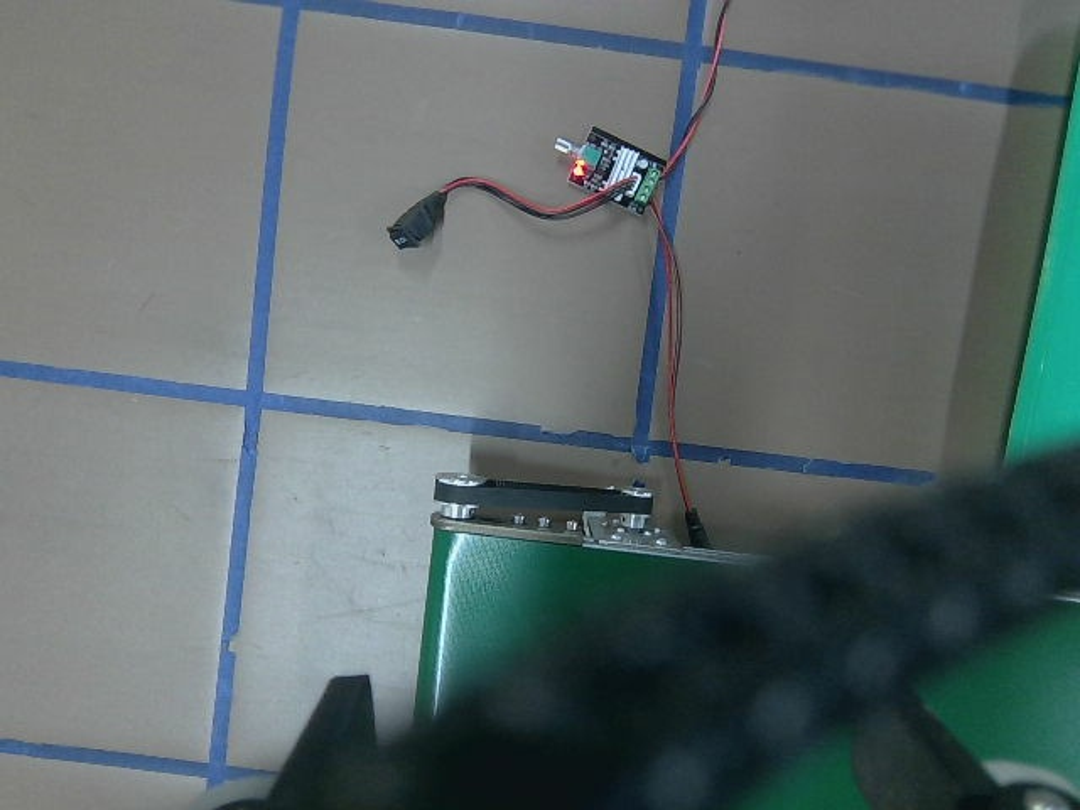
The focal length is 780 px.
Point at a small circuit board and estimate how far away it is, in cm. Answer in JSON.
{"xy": [604, 159], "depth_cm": 46.2}
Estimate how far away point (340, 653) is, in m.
0.489
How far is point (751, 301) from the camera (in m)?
0.477
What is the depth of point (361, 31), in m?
0.462
